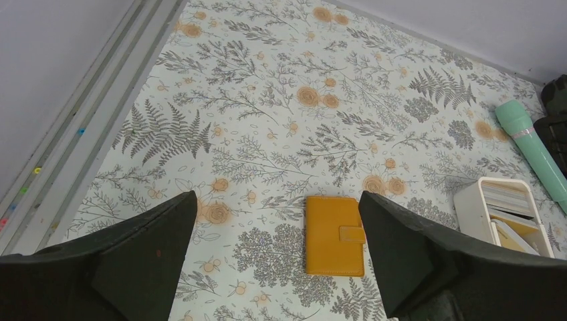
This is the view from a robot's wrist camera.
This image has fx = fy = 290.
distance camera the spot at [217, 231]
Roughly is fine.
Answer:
approximately 37 cm
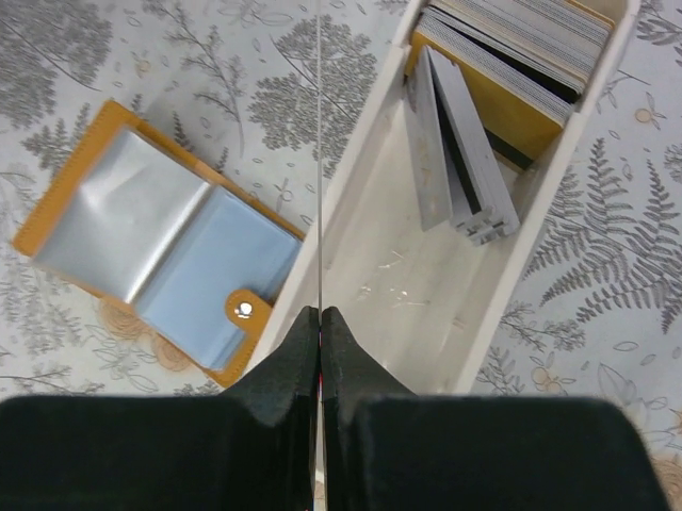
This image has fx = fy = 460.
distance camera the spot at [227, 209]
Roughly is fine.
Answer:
approximately 27 cm
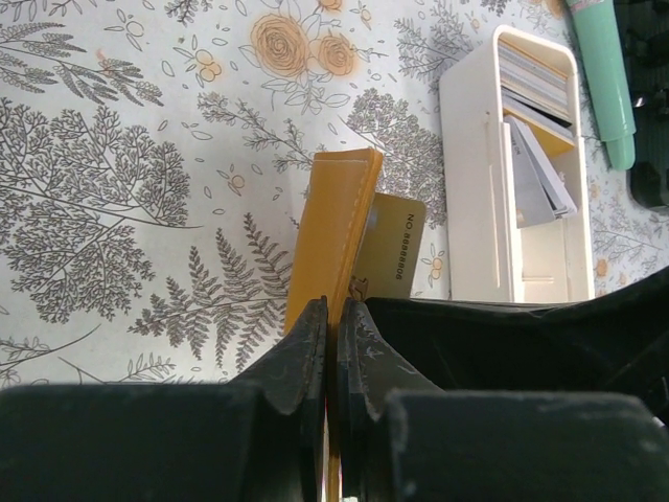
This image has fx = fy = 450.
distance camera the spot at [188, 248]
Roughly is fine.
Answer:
approximately 25 cm
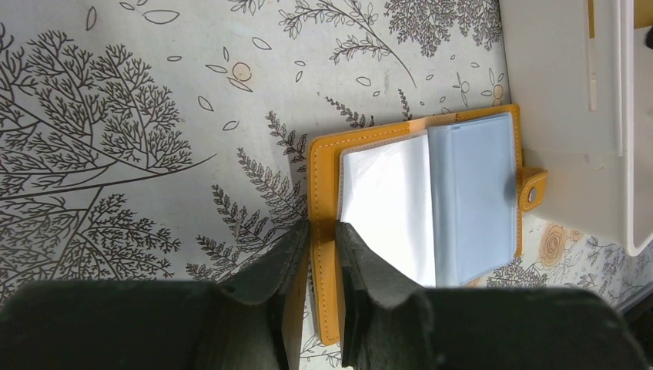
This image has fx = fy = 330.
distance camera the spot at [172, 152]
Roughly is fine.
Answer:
approximately 12 cm
